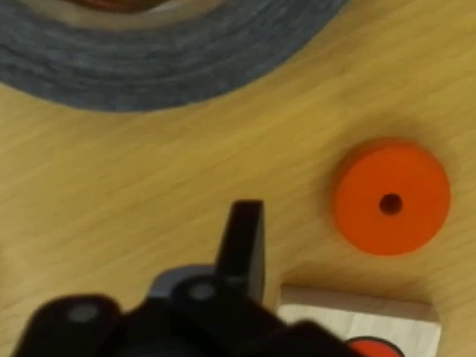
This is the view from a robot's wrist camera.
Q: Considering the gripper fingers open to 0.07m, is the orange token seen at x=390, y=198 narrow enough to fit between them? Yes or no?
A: yes
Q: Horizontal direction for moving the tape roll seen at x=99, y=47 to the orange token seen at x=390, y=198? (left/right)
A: right
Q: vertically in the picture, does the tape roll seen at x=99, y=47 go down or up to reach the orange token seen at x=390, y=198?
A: down
